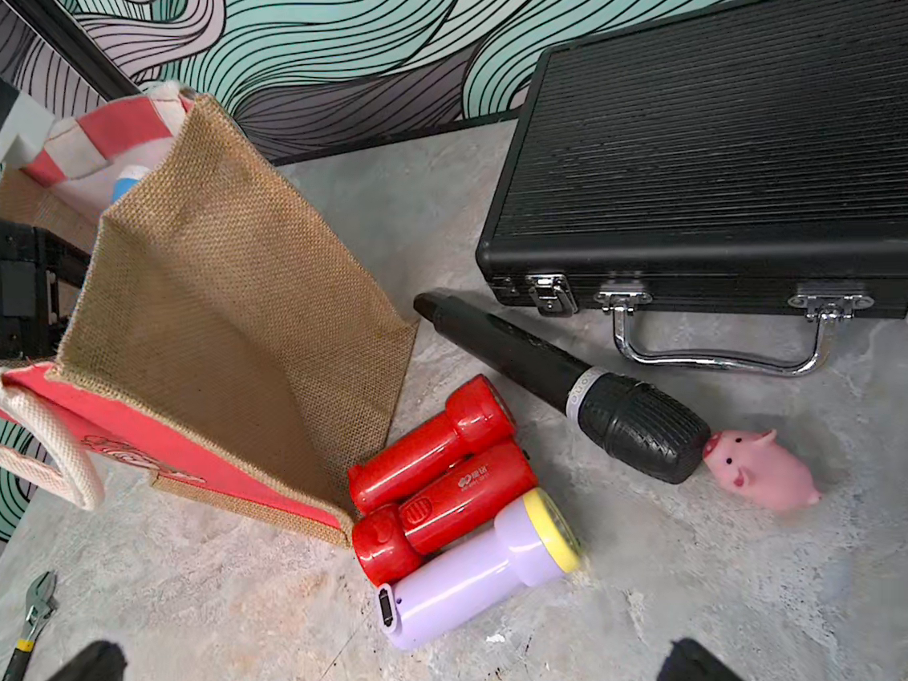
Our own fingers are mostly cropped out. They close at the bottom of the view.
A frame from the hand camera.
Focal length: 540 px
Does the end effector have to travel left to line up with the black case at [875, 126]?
no
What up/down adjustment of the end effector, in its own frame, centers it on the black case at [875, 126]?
7 centimeters up
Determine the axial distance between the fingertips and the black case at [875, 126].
25 centimeters
